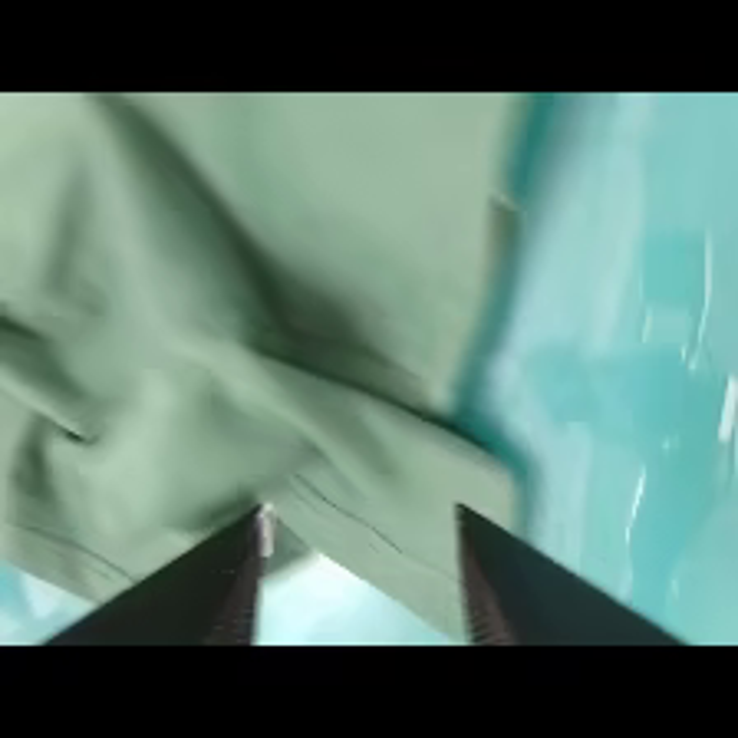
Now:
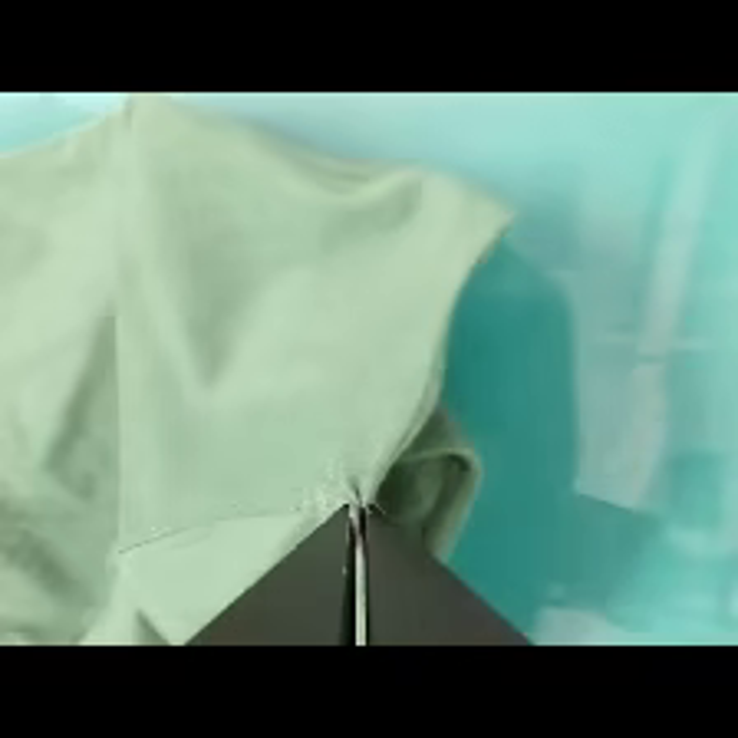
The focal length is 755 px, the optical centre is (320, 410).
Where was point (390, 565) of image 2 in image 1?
on the gripper
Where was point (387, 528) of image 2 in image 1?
on the gripper
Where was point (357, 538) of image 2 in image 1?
on the gripper
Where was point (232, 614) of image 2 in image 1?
on the gripper
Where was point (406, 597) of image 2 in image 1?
on the gripper
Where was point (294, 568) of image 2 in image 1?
on the gripper
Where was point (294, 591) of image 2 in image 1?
on the gripper
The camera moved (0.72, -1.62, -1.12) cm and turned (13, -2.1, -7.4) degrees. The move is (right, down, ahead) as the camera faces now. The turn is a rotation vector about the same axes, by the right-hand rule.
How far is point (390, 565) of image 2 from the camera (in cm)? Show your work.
In image 1: it moves with the camera, so can't triangulate
Estimated depth: about 13.2 cm
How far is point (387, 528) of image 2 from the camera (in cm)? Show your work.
In image 1: it moves with the camera, so can't triangulate
Estimated depth: about 15.1 cm
